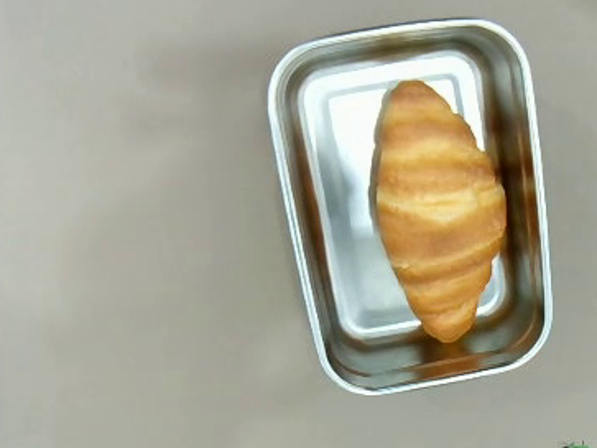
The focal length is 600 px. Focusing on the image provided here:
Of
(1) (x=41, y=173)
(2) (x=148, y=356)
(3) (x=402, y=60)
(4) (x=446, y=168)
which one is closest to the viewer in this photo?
(4) (x=446, y=168)

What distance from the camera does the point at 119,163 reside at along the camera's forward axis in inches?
13.48

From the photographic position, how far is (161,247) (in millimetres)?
352

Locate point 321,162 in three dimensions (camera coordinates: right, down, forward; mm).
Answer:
(13, -35, 336)

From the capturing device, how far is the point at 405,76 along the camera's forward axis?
321 mm

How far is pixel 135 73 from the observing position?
1.086 feet

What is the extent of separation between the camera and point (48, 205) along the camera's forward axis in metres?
0.350

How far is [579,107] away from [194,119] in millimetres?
224

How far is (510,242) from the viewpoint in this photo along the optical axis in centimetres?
33.4

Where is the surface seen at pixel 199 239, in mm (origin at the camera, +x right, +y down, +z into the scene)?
(-58, 8, 350)

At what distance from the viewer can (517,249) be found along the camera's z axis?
32.6cm

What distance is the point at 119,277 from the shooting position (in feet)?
1.173

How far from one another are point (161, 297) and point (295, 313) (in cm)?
8.3

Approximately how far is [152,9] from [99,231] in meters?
0.134

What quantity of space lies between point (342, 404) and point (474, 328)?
9.8cm

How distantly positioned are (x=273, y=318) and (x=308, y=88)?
0.138m

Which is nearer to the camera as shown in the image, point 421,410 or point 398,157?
point 398,157

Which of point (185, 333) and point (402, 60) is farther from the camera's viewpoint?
point (185, 333)

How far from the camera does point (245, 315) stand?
1.178 ft

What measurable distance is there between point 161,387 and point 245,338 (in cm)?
6.8

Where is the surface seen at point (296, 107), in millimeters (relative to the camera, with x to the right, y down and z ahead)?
(-2, -63, 321)

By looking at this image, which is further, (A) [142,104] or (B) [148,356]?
(B) [148,356]

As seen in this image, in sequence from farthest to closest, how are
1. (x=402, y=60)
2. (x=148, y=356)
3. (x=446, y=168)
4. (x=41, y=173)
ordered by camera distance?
(x=148, y=356)
(x=41, y=173)
(x=402, y=60)
(x=446, y=168)
